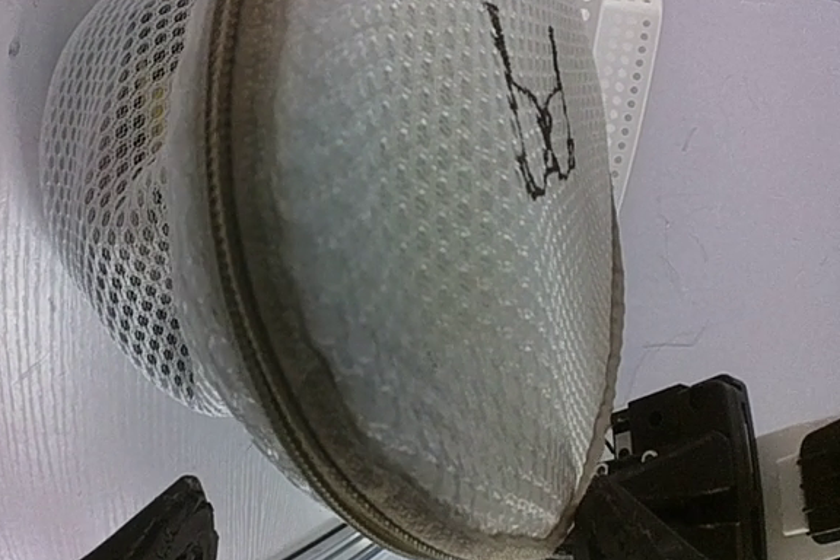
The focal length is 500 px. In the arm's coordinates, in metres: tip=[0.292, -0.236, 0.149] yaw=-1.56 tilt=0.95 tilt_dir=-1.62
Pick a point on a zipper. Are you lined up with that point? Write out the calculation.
Zipper: at (260, 349)
Where the gripper would land if lowered straight down: (396, 510)
Error right in the image: about -0.020 m
Error up in the image: about 0.056 m
Image right, in the arm's axes = (cos(yaw), sin(yaw)) = (cos(-1.56), sin(-1.56)) = (0.011, -1.000)
Image up, in the arm's axes = (-sin(yaw), cos(yaw)) = (1.000, 0.011)
Move = error right * image right + error up * image up = -0.020 * (0.011, -1.000) + 0.056 * (1.000, 0.011) = (0.056, 0.021) m
Goal = tip + move = (0.292, -0.236) + (0.056, 0.021) = (0.348, -0.215) m
Distance to move = sqrt(0.056^2 + 0.021^2) = 0.060 m
Lined up (within 0.02 m)? 0.060 >= 0.02, so no
